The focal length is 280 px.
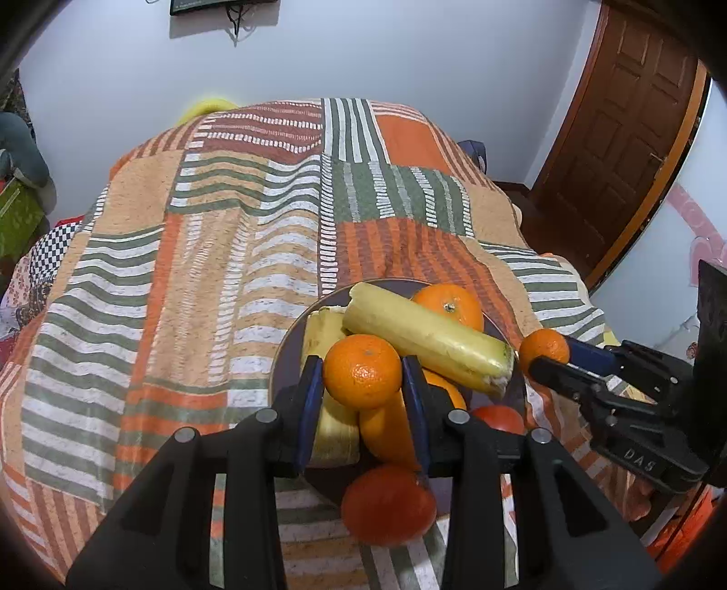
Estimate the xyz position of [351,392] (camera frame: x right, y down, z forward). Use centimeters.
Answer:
(-0.6, 4.2, 11.2)

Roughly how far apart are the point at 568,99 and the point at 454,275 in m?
2.074

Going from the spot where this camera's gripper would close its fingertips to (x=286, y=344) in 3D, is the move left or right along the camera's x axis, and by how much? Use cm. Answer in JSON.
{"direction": "left", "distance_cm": 5.7}

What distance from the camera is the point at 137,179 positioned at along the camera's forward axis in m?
0.254

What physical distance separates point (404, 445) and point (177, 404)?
163mm

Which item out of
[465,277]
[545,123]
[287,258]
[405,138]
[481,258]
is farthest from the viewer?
[545,123]

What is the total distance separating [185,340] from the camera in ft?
0.621

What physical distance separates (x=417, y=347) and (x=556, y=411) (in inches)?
6.28

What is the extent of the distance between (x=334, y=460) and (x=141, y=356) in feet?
0.605

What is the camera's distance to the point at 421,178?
1.208 ft

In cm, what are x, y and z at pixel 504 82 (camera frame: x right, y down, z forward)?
(78.5, -118.6, 109.0)

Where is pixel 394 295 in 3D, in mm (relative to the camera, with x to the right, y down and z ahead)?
(18, 1, 171)

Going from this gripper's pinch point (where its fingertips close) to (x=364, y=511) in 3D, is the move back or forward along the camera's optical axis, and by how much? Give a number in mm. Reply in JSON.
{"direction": "back", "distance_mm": 30}

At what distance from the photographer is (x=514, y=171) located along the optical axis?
172.5cm

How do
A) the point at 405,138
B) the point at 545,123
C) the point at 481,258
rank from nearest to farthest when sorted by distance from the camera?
the point at 481,258 → the point at 405,138 → the point at 545,123

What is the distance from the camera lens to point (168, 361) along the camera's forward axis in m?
0.171

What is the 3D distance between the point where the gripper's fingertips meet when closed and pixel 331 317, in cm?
6.5

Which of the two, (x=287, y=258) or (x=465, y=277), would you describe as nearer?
(x=287, y=258)

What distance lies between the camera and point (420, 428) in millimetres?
79

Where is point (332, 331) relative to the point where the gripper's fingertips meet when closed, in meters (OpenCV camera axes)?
(-0.021, -0.009, 0.052)

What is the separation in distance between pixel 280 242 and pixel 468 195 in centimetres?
29.5

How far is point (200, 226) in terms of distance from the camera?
0.255 m

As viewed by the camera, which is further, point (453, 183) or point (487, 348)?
point (453, 183)

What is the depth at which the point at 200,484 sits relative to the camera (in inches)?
2.04

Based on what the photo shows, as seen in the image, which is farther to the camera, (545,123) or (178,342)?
(545,123)

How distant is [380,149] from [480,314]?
0.318m

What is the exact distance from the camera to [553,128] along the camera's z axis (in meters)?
1.413
